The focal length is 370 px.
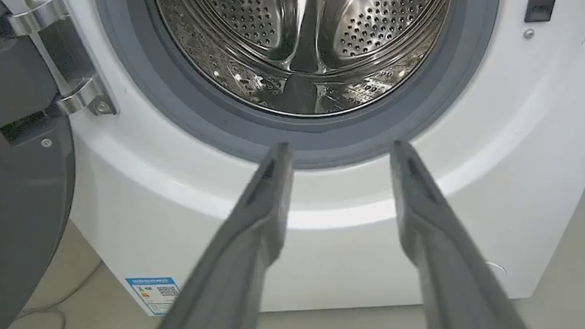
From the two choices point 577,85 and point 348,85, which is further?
point 348,85

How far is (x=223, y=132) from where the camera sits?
0.41 meters

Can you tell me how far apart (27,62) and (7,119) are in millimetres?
48

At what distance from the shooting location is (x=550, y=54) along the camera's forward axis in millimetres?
298

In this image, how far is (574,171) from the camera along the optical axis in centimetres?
36.3

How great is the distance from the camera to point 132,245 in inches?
20.34

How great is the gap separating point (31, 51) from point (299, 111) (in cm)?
27.2

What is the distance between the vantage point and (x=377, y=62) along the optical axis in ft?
1.41

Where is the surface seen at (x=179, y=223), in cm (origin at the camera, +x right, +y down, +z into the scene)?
(-13.5, 7.1, 47.8)

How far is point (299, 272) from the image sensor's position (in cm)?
53.0

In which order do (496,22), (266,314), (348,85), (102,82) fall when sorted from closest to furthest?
(496,22) < (102,82) < (348,85) < (266,314)

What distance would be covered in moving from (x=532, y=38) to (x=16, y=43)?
1.396ft

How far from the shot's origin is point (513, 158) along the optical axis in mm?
357

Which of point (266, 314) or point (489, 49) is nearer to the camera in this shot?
point (489, 49)

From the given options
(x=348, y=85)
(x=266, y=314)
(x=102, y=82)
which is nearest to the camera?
(x=102, y=82)

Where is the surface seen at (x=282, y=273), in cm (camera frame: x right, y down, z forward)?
(-1.3, 15.1, 53.4)

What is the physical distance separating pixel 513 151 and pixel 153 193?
394 millimetres

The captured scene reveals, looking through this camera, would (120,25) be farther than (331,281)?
No

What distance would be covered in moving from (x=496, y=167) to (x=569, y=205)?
126 mm

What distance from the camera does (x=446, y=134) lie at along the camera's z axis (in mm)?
374

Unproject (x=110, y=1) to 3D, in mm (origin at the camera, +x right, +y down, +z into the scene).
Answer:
(-152, -137, 320)

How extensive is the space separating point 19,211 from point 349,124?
0.33 meters

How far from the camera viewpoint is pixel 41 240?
1.255ft
